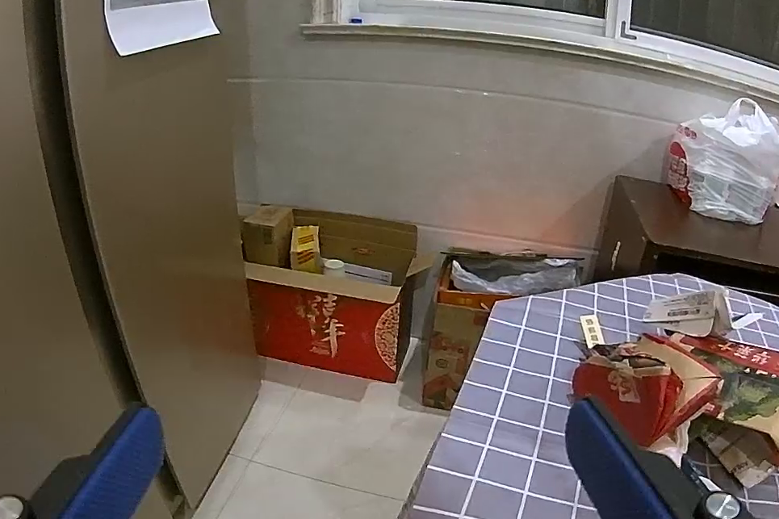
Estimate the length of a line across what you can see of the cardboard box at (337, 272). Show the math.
Actual size ≈ 43.9 cm
Edges: (318, 367), (350, 215)
Size in pixels = √((350 − 318)² + (367 − 215)²) = 155 px
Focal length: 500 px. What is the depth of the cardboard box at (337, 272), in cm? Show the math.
Depth = focal length × actual size ÷ size in pixels = 500 × 43.9 ÷ 155 = 141.6 cm
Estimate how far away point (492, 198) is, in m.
1.269
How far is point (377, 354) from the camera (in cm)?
133.8
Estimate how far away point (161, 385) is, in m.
0.826
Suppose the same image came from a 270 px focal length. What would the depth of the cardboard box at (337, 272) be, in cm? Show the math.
Depth = focal length × actual size ÷ size in pixels = 270 × 43.9 ÷ 155 = 76.5 cm
